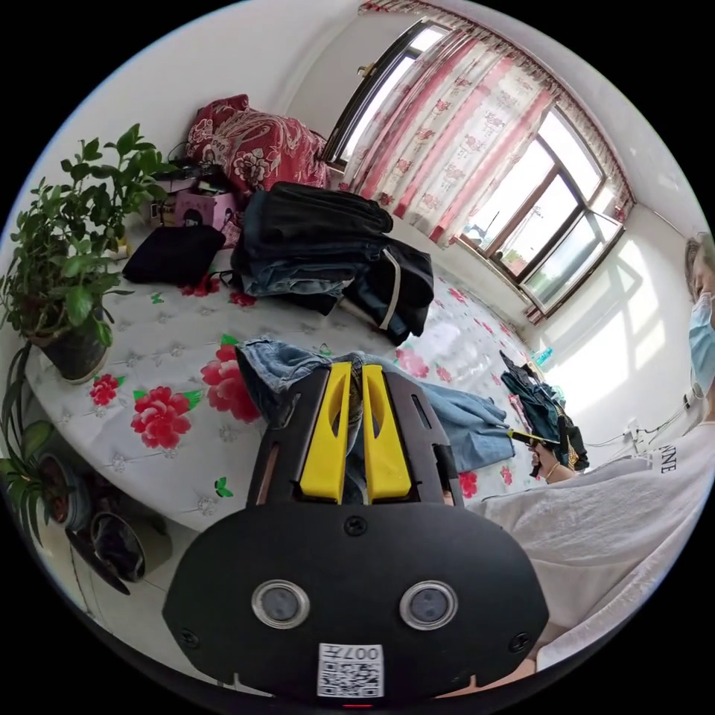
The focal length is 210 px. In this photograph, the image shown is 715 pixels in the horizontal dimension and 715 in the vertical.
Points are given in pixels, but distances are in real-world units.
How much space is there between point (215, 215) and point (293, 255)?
687mm

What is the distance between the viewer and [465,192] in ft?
5.814

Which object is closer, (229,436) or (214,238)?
(229,436)

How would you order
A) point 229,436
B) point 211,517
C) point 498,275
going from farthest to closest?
point 498,275 > point 229,436 > point 211,517

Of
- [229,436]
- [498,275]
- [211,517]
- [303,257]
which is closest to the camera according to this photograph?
[211,517]

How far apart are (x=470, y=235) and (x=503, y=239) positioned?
60.7cm

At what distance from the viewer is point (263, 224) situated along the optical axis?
1.771 ft

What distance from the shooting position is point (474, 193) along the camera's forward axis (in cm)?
176.0

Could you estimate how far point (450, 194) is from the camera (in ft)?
5.959

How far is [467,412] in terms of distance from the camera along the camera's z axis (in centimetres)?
91.6

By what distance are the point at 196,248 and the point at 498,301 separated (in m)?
3.691

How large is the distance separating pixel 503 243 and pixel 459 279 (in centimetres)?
110.1

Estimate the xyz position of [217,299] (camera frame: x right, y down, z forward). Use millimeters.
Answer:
(-576, -261, 684)

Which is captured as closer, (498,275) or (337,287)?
(337,287)

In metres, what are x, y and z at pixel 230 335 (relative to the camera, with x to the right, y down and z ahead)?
(-0.454, -0.103, 0.630)

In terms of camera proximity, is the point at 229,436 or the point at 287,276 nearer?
the point at 229,436

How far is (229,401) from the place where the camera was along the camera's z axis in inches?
19.98

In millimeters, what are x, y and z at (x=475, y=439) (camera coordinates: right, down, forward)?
(530, 347, 853)

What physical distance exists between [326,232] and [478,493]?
3.869 feet

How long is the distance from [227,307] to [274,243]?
1.044 ft

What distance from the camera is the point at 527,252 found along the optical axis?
2478mm

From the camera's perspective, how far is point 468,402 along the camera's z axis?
96.4 cm

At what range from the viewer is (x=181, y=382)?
459 mm
